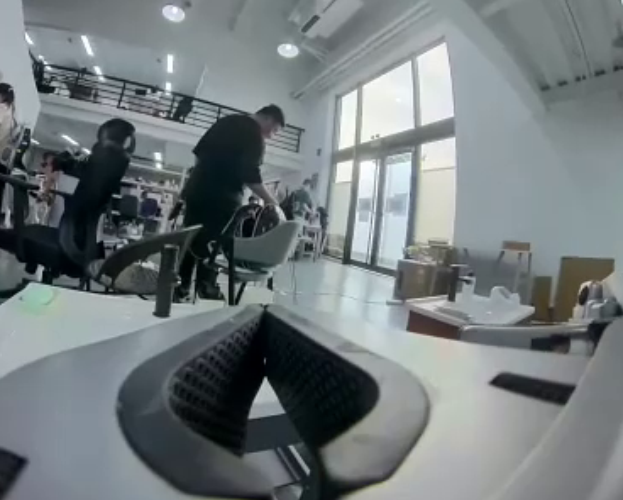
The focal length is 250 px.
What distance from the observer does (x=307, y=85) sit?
225.41 inches

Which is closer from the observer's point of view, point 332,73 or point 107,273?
point 107,273

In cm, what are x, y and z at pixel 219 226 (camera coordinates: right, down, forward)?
(-55.6, -13.0, 149.0)

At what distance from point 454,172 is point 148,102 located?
6627 mm

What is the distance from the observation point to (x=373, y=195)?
203.41 inches

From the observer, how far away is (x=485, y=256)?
307.9cm

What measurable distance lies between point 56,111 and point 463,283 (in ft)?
23.98

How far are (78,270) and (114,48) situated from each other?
21.856 feet

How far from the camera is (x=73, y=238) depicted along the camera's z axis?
2.852 ft

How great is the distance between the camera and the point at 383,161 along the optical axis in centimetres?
492.6

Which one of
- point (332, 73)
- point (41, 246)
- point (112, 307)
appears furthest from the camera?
point (332, 73)

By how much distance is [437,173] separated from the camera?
400.3 centimetres

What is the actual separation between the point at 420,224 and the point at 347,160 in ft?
7.71

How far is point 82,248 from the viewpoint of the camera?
93.0cm

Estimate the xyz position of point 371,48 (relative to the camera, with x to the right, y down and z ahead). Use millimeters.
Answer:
(1436, -4011, 4253)

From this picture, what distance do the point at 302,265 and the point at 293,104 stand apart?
15.065 feet

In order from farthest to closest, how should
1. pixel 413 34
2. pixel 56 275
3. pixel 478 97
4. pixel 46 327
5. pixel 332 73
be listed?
1. pixel 332 73
2. pixel 413 34
3. pixel 478 97
4. pixel 56 275
5. pixel 46 327

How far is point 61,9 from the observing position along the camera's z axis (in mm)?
2323

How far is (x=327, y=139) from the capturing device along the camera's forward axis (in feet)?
19.41

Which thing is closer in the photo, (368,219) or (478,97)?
(478,97)

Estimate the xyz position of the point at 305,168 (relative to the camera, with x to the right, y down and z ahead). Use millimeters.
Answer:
(-118, -2114, 6516)

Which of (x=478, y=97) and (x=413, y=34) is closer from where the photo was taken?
(x=478, y=97)

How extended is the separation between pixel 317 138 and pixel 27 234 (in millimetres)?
6322
